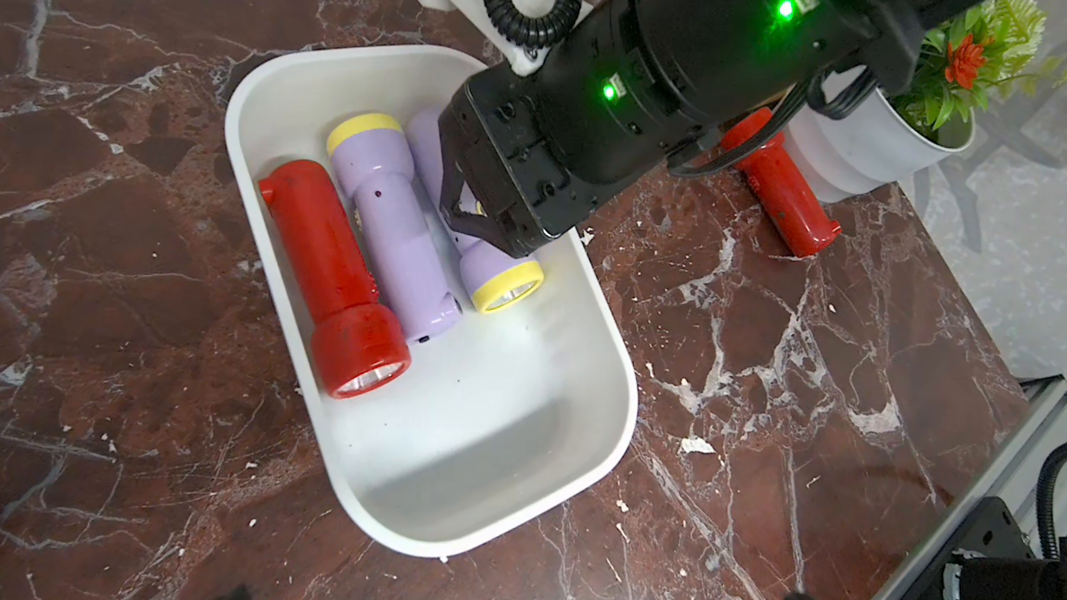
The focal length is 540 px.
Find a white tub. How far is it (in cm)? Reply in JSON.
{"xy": [502, 424], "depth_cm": 32.4}
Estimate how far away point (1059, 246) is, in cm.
54.8
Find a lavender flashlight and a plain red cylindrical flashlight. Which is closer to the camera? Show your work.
Lavender flashlight: pixel (368, 147), depth ≈ 29.9 cm
Plain red cylindrical flashlight: pixel (357, 337), depth ≈ 26.6 cm
Depths: 26.6 < 29.9
Closer: plain red cylindrical flashlight
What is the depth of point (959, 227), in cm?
61.2
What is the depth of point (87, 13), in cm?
31.0
